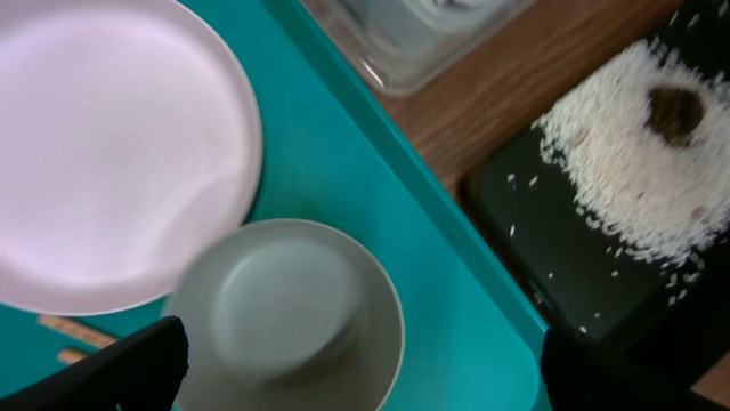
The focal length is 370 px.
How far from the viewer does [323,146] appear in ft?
0.782

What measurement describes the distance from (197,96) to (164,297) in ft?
0.406

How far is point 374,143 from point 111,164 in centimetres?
16.0

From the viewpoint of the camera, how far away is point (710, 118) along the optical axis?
26.9cm

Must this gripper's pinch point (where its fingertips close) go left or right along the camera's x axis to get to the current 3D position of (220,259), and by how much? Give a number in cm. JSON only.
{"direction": "left", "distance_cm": 8.0}

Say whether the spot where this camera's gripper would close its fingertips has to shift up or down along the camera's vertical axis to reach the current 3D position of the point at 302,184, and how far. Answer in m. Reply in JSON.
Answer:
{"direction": "up", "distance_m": 0.048}

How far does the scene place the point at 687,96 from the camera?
0.874 ft

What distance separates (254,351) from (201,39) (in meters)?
0.188

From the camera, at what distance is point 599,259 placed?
10.14 inches

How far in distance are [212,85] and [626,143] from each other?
28.1cm

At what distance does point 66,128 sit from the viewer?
0.217 metres

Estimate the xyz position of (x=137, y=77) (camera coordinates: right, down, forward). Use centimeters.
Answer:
(-13.8, -7.8, 22.2)

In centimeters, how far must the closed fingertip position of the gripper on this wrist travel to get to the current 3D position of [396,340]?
11.1

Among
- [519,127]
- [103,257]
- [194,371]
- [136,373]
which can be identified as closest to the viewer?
[136,373]

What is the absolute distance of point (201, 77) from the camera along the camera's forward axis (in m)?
0.222

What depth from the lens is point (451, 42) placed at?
241mm

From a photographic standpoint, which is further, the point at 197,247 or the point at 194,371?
the point at 197,247

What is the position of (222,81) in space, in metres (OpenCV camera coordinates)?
(-0.085, -0.074, 0.219)

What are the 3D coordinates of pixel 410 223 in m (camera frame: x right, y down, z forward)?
(0.029, 0.011, 0.243)

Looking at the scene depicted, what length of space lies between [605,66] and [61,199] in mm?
363

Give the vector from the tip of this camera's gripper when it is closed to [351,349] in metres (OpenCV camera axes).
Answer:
(-0.008, 0.054, 0.131)

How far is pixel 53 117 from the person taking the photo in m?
0.216

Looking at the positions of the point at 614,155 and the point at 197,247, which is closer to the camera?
the point at 197,247

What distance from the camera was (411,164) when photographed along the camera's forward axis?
23.2 cm

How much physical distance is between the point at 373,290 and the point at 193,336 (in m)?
0.101

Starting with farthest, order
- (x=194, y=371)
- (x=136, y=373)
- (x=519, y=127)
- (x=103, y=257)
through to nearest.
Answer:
(x=519, y=127) → (x=103, y=257) → (x=194, y=371) → (x=136, y=373)

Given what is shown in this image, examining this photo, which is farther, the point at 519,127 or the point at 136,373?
the point at 519,127
